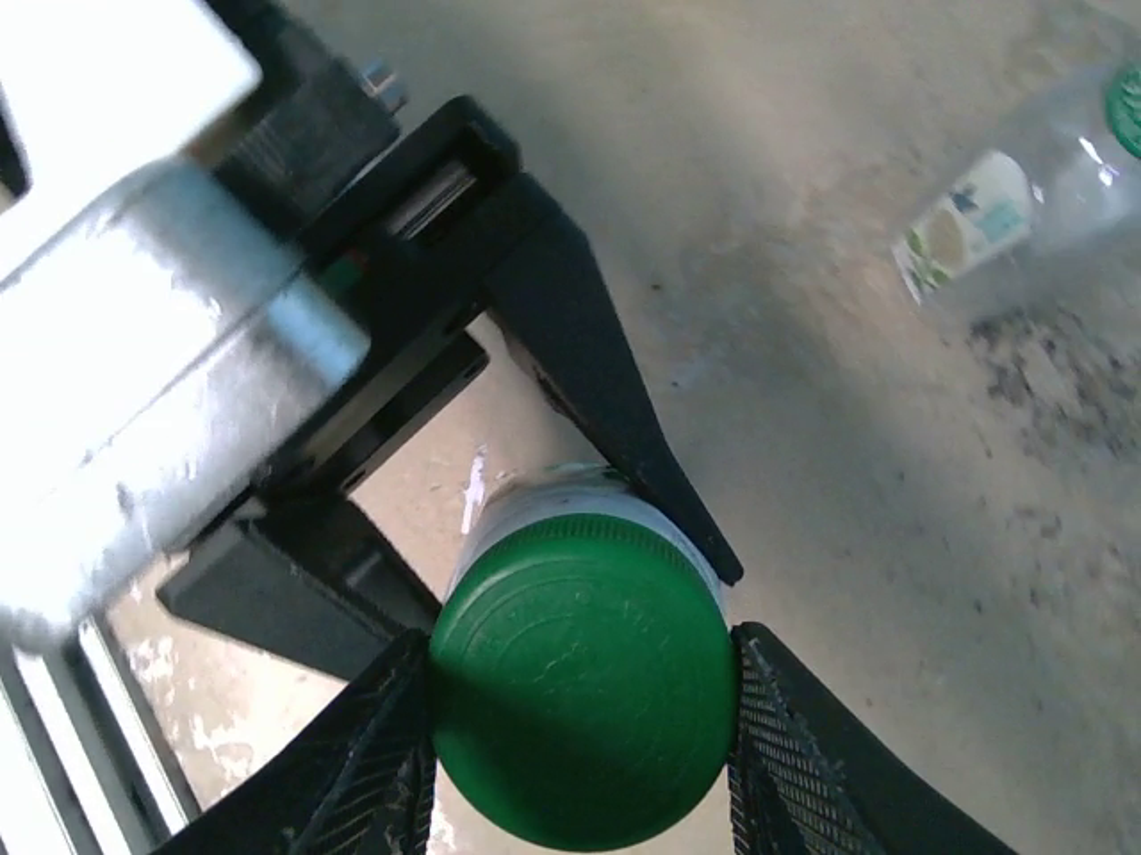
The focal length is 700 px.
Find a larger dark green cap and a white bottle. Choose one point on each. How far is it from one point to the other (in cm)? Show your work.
Larger dark green cap: at (583, 675), depth ≈ 8.8 cm
White bottle: at (1036, 223), depth ≈ 22.8 cm
Difference across the image ≈ 18.1 cm
Depth difference = 22.8 - 8.8 = 14.0 cm
Total distance = √(difference across the image² + depth difference²) = √(18.1² + 14.0²) = 22.9 cm
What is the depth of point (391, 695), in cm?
7.6
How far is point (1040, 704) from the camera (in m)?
0.284
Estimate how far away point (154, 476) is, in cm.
5.8
